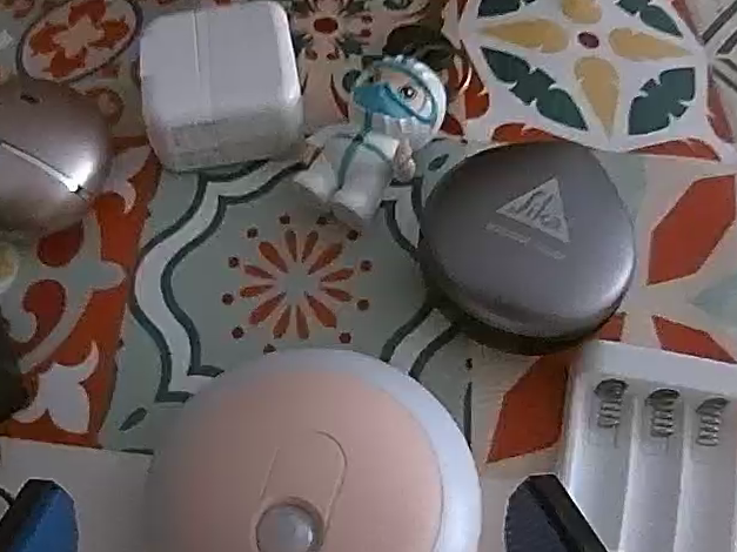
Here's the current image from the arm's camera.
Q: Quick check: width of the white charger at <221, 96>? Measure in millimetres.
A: About 43 millimetres
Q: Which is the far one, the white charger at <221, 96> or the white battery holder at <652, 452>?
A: The white charger
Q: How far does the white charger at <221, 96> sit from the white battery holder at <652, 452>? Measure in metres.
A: About 0.142 metres
